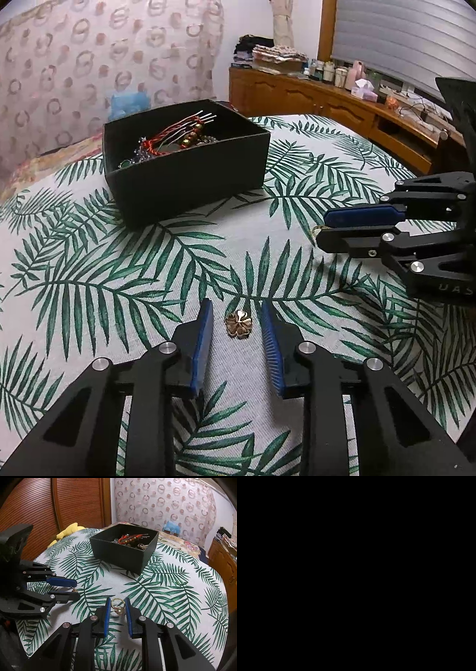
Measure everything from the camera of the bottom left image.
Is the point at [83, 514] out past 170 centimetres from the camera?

nope

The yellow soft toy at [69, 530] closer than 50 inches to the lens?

yep

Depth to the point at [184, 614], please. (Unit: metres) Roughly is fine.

Looks like 0.12 metres.

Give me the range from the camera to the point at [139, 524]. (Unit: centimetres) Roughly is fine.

184 centimetres.

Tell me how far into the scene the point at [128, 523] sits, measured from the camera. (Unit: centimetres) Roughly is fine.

Its depth is about 129 centimetres.

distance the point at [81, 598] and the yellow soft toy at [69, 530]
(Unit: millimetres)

About 686 millimetres.

